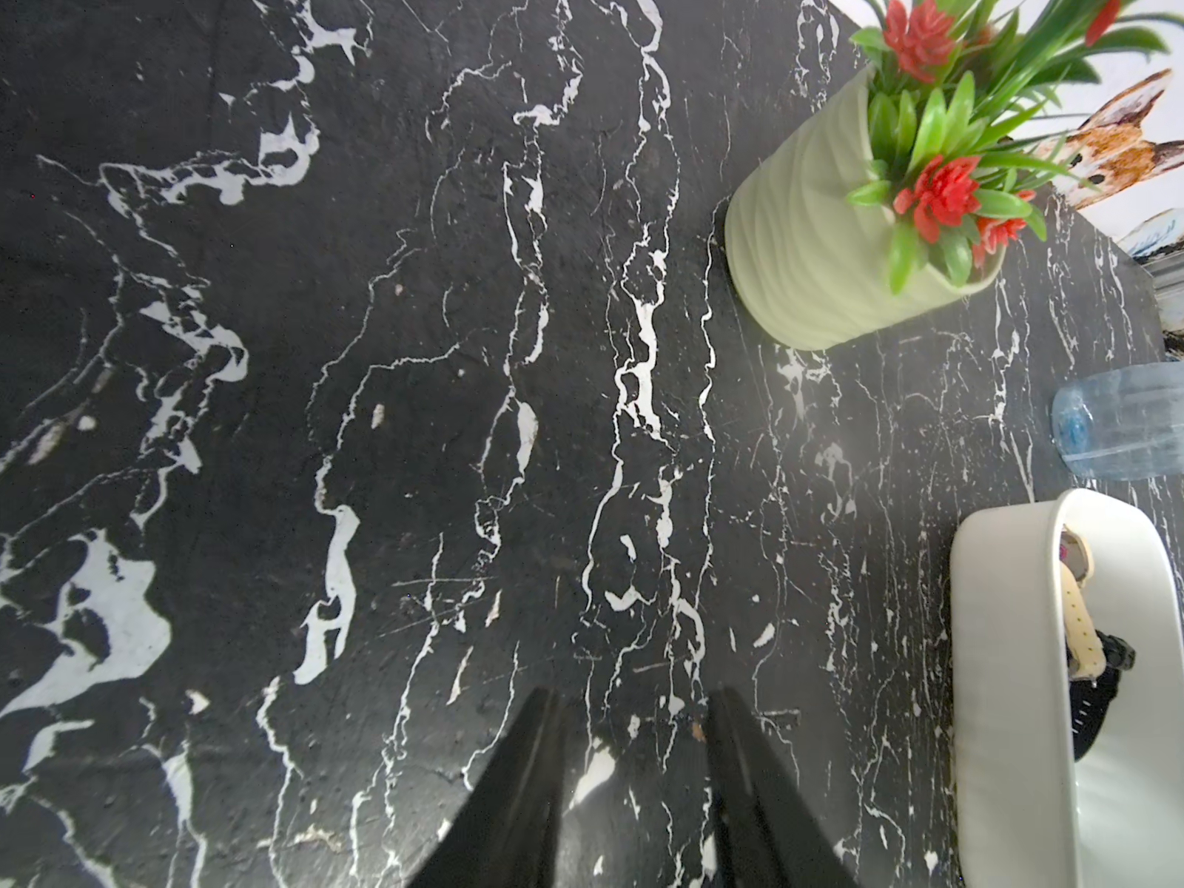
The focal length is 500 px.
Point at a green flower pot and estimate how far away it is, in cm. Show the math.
Position in the image: (806, 254)
Edges: (779, 146), (905, 320)
Apparent size = √((905 − 779)² + (320 − 146)²) = 215 px
True size ≈ 9.4 cm
Depth = focal length × true size / apparent size = 500 × 9.4 / 215 = 21.9 cm
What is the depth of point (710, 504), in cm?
23.9
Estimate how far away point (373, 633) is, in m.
0.166
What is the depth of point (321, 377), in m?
0.170
